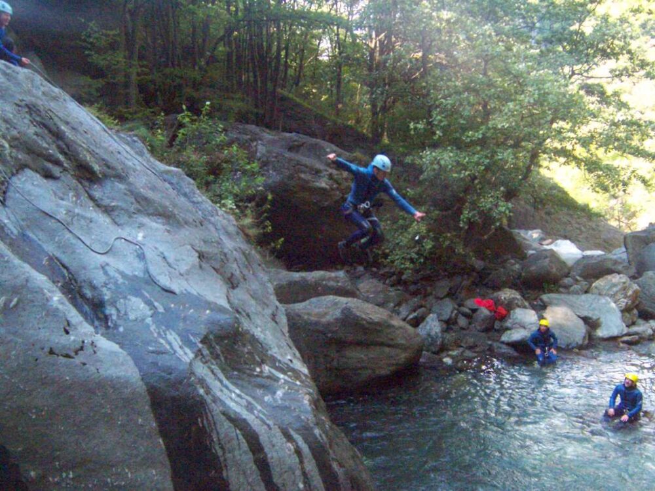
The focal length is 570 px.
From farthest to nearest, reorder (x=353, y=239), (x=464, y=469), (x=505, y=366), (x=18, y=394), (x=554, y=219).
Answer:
(x=554, y=219) > (x=505, y=366) > (x=353, y=239) > (x=464, y=469) > (x=18, y=394)

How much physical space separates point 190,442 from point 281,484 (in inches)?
27.6

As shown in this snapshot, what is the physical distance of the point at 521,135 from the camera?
12852mm

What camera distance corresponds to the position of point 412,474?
7285mm

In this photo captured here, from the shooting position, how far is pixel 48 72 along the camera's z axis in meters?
15.4

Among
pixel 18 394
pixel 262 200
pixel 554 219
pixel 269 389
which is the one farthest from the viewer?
pixel 554 219

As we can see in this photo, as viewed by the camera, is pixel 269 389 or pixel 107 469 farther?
pixel 269 389

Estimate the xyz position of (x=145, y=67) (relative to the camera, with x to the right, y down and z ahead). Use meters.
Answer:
(-5.27, -5.18, 16.50)

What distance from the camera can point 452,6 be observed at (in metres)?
14.2

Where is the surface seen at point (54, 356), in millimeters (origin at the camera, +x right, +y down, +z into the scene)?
(-1608, 654, 3352)

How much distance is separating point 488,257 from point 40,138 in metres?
13.9

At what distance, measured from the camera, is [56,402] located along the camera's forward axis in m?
3.25

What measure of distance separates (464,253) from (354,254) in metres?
3.19

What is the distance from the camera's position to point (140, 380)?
3.55 m

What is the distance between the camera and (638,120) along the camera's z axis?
41.8 ft

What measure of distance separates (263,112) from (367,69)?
148 inches

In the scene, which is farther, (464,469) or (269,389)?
(464,469)

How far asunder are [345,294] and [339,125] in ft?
28.3

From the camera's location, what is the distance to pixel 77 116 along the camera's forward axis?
578 centimetres

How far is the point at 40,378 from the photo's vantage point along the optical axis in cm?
326

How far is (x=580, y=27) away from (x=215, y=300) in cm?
1417

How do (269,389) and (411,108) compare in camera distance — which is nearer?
(269,389)

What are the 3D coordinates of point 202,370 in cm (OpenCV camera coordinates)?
(-86, 86, 390)
